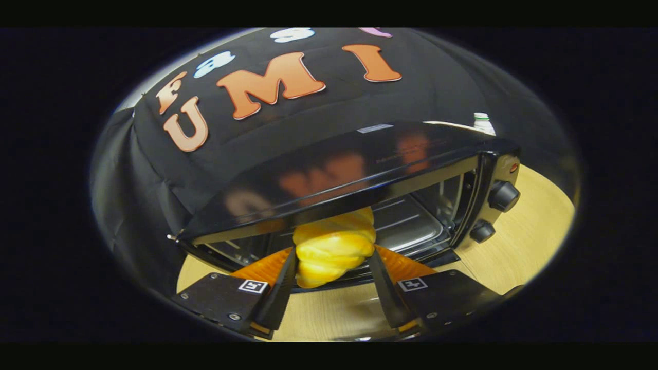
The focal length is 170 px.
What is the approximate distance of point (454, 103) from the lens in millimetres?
554

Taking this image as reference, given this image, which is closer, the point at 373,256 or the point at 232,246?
the point at 373,256

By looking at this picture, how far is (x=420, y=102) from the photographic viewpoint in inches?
23.22

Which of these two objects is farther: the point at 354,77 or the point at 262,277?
the point at 354,77

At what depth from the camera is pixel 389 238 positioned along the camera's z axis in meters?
0.19

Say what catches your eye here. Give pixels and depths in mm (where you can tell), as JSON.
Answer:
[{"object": "black cloth wall", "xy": [442, 82]}, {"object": "bread", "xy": [334, 246], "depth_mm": 118}, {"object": "oven", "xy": [360, 170]}, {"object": "white bottle", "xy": [482, 122]}, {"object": "lowered door", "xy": [411, 252], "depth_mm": 172}, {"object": "metal tray", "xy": [411, 226], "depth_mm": 188}]

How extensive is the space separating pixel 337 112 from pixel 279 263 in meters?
0.67

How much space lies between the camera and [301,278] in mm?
127

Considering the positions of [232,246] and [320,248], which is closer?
[320,248]

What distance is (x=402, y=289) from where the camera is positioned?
0.07m

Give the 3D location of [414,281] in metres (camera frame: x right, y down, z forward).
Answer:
(0.045, 0.057, 0.072)

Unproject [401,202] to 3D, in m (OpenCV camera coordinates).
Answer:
(0.102, 0.017, 0.235)

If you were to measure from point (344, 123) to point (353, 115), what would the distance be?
5.2cm

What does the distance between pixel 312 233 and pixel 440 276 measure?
98 mm

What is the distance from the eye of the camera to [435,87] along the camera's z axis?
1.734 ft

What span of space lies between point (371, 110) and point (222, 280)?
747 millimetres

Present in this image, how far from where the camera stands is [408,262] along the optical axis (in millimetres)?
105

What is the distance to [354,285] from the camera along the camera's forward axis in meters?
0.20
